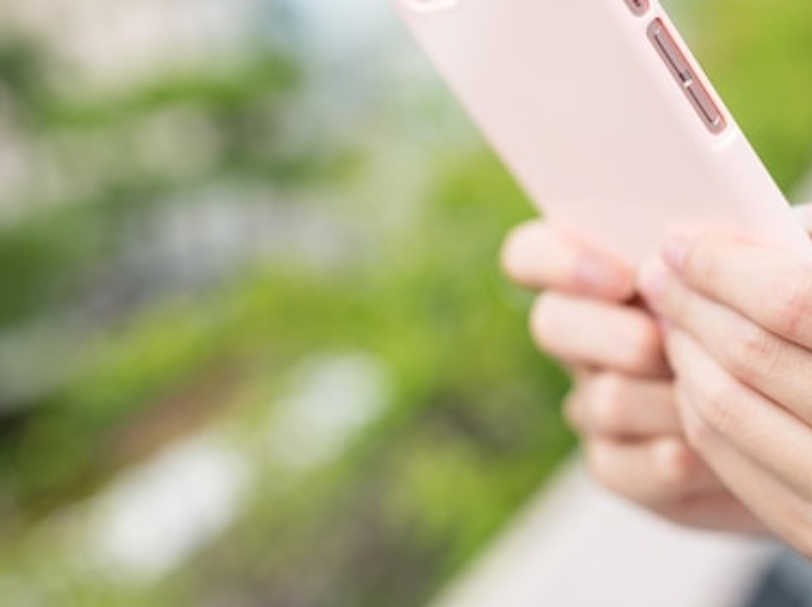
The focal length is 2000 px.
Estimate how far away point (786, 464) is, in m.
0.396
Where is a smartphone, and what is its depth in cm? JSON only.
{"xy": [582, 79], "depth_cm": 43.4}
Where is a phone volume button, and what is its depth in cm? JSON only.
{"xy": [686, 77], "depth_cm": 41.5}
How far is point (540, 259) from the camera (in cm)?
49.3
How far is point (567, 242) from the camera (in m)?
0.493
